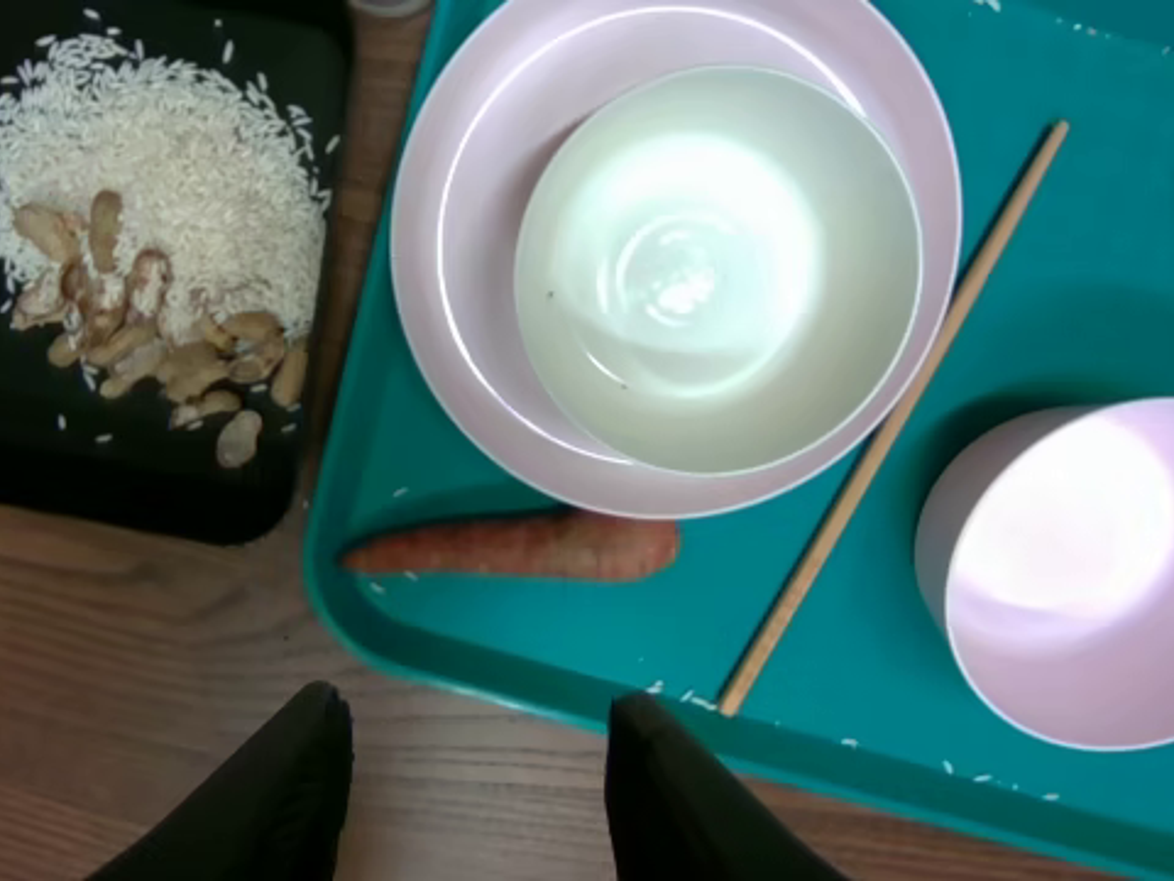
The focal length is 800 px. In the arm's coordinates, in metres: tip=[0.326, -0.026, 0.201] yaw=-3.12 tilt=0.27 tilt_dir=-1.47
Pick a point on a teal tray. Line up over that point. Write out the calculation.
Teal tray: at (862, 725)
Where the gripper would land: (492, 439)
Offset right in the picture ~ 0.150 m
Offset up in the picture ~ -0.119 m
Picture right, in the arm's axes = (cos(yaw), sin(yaw)) = (cos(-3.12), sin(-3.12)) = (-1.000, -0.022)
Picture up, in the arm's axes = (-sin(yaw), cos(yaw)) = (0.022, -1.000)
Move = offset right * picture right + offset up * picture up = 0.150 * (-1.000, -0.022) + (-0.119) * (0.022, -1.000) = (-0.153, 0.116) m
Target = tip + move = (0.326, -0.026) + (-0.153, 0.116) = (0.173, 0.090) m
Length of the move = sqrt((-0.153)**2 + 0.116**2) = 0.192 m
Lined up already (within 0.02 m)? 0.192 >= 0.02, so no
